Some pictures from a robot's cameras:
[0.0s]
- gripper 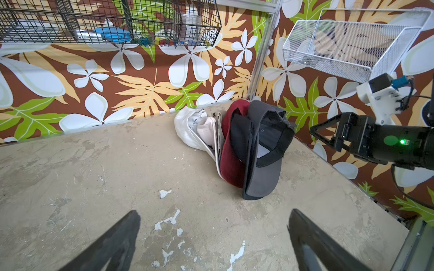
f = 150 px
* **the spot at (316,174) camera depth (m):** 0.503
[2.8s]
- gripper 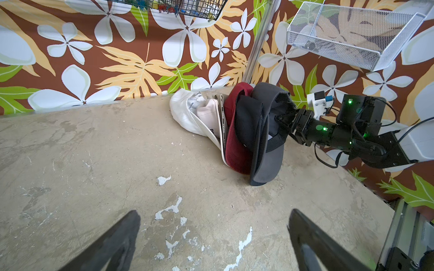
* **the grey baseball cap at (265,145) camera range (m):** 0.309
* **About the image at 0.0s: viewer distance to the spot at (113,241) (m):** 0.072
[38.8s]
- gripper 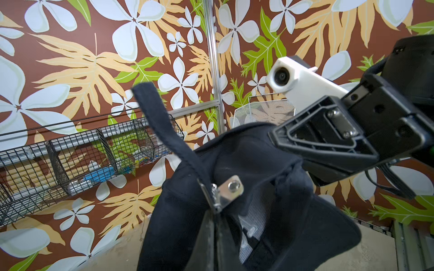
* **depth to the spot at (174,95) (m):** 0.701
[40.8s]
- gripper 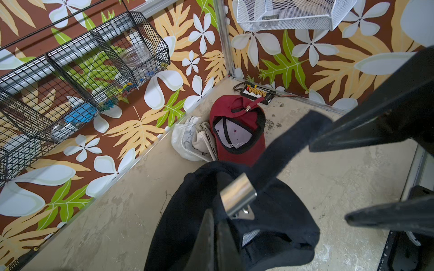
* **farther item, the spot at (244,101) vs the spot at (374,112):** spot at (244,101)
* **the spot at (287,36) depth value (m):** 0.546
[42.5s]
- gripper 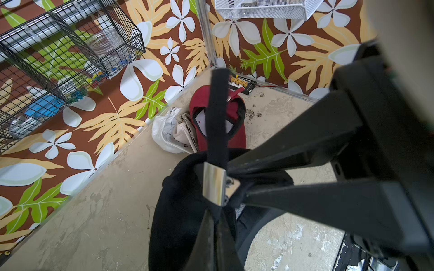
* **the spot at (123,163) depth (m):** 0.576
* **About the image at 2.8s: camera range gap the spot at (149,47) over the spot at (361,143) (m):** 0.190
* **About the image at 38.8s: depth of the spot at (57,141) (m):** 0.428
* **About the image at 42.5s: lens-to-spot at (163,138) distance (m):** 0.479
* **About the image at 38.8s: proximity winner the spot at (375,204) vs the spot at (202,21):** spot at (375,204)
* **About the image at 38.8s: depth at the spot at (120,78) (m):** 0.540
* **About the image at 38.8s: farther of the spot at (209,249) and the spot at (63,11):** spot at (63,11)
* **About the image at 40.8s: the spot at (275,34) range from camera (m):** 0.569
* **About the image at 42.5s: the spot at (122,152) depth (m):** 0.606
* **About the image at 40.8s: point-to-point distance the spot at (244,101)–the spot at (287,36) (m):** 0.276
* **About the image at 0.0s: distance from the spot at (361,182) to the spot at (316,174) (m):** 0.190
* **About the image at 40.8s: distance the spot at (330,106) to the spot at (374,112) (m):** 0.634
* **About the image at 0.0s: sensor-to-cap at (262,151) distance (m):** 0.461
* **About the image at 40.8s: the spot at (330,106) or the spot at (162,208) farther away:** spot at (330,106)
